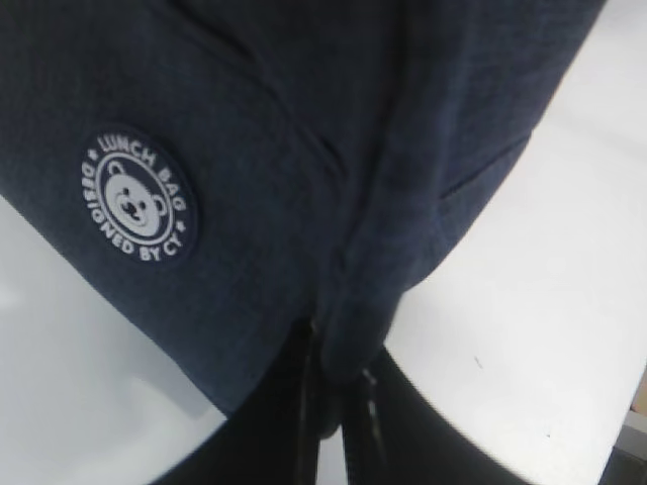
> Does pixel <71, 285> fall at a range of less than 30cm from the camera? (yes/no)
yes
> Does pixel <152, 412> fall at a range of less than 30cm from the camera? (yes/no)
yes
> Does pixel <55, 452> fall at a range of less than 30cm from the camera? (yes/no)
yes
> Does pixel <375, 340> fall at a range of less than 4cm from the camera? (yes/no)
no
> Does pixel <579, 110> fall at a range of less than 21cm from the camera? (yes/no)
no
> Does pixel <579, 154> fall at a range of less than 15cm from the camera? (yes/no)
no
